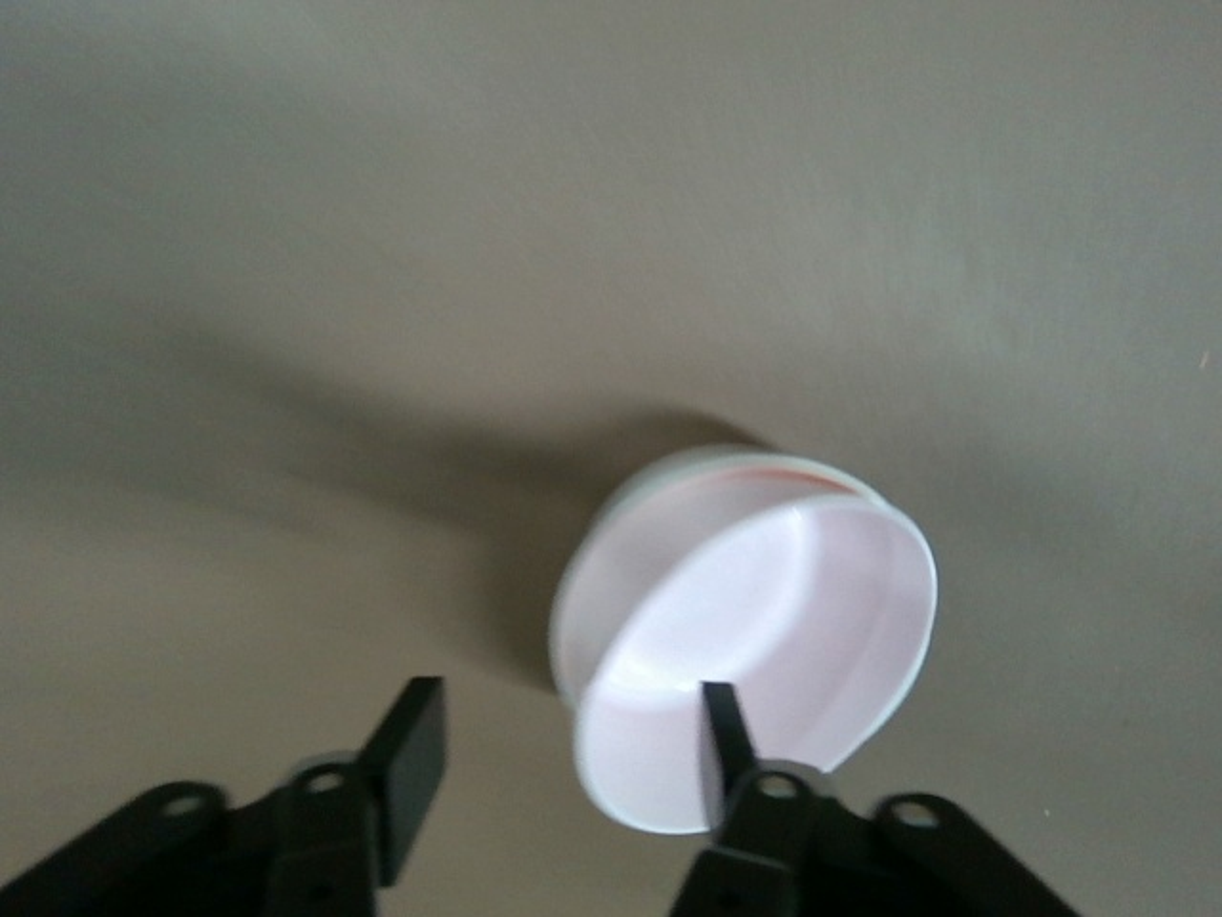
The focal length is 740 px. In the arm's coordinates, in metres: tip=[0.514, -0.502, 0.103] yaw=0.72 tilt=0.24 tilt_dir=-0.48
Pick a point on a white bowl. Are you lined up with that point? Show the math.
White bowl: at (757, 572)
Where the gripper would land: (565, 639)
Offset right in the picture: about 0.064 m
Offset up in the picture: about 0.001 m
Picture right, in the arm's axes = (cos(yaw), sin(yaw)) = (cos(0.72), sin(0.72)) = (0.752, 0.659)
Picture up, in the arm's axes = (-sin(yaw), cos(yaw)) = (-0.659, 0.752)
Move = offset right * picture right + offset up * picture up = 0.064 * (0.752, 0.659) + 0.001 * (-0.659, 0.752) = (0.047, 0.043) m
Target = tip + move = (0.514, -0.502) + (0.047, 0.043) = (0.561, -0.459) m
Length of the move = sqrt(0.047^2 + 0.043^2) = 0.064 m
Lined up (within 0.02 m)? 0.064 >= 0.02, so no
